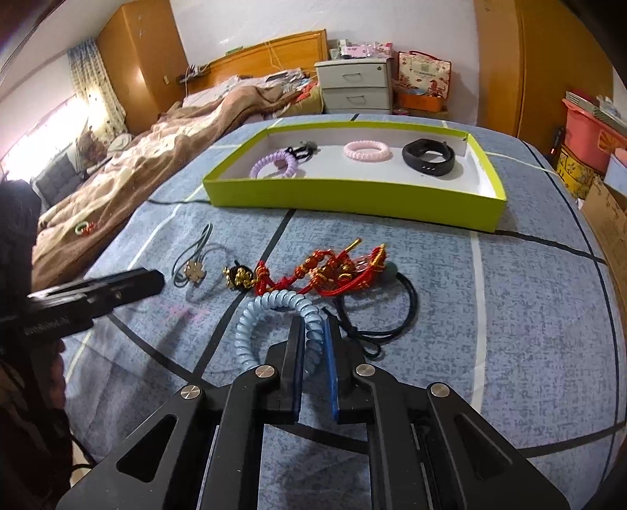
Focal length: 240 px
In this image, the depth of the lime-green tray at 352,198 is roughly 17.9 cm.
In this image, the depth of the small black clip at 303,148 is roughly 28.7 cm.
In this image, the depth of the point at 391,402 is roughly 6.1 cm.
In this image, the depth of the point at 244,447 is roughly 4.7 cm.
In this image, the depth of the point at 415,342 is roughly 11.8 cm.
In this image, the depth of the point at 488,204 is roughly 13.8 cm.
